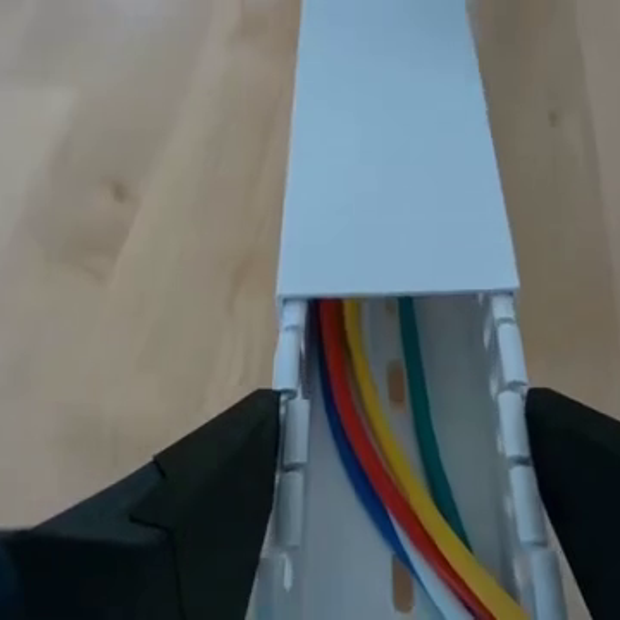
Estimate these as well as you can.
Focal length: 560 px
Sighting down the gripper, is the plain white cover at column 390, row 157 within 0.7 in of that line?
No

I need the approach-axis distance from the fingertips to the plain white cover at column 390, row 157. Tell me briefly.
Close to 1.3 in.

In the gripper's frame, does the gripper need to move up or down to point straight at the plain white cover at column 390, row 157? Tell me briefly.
It's up in the gripper's frame.

